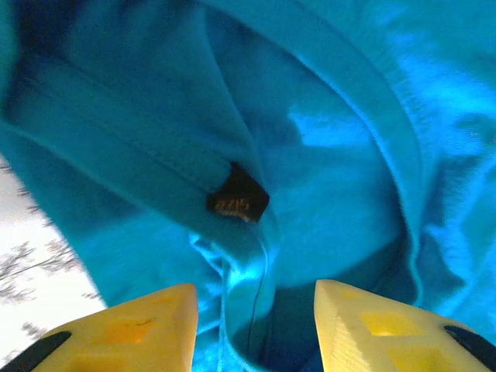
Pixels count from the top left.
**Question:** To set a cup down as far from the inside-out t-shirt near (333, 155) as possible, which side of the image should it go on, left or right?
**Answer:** left

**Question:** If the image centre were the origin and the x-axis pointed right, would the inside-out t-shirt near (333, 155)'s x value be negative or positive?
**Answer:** positive

